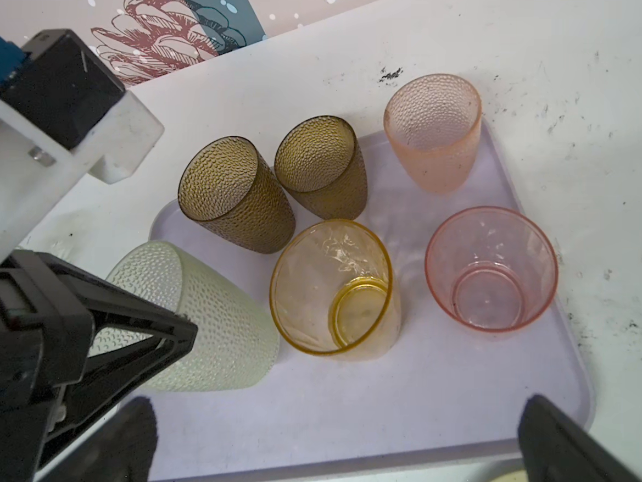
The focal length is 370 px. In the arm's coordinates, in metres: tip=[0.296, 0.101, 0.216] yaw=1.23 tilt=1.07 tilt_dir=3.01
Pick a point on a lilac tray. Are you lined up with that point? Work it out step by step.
Lilac tray: pixel (426, 405)
Where the gripper would land if it went straight down: (440, 437)
Offset right in the image ≈ -0.007 m
Offset up in the image ≈ 0.019 m
Image right, in the arm's axes = (cos(yaw), sin(yaw)) = (cos(1.23), sin(1.23)) = (0.334, 0.942)
Image up, in the arm's axes = (-sin(yaw), cos(yaw)) = (-0.942, 0.334)
Move = offset right · image right + offset up · image up = -0.007 · (0.334, 0.942) + 0.019 · (-0.942, 0.334) = (-0.020, 0.000) m
Target = tip + move = (0.296, 0.101) + (-0.020, 0.000) = (0.276, 0.101) m
Distance to move = √((-0.020)² + 0.000²) = 0.02000 m
Lined up (within 0.02 m)? 0.02000 ≥ 0.02, so no
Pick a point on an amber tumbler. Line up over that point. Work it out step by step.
Amber tumbler: pixel (232, 167)
Where the gripper would land if it went straight down: (440, 437)
Offset right in the image ≈ -0.153 m
Offset up in the image ≈ 0.206 m
Image right, in the arm's axes = (cos(yaw), sin(yaw)) = (cos(1.23), sin(1.23)) = (0.334, 0.942)
Image up, in the arm's axes = (-sin(yaw), cos(yaw)) = (-0.942, 0.334)
Move = offset right · image right + offset up · image up = -0.153 · (0.334, 0.942) + 0.206 · (-0.942, 0.334) = (-0.245, -0.075) m
Target = tip + move = (0.296, 0.101) + (-0.245, -0.075) = (0.051, 0.026) m
Distance to move = √((-0.245)² + (-0.075)²) = 0.256 m
Lined up before moving (within 0.02 m)? 0.256 ≥ 0.02, so no
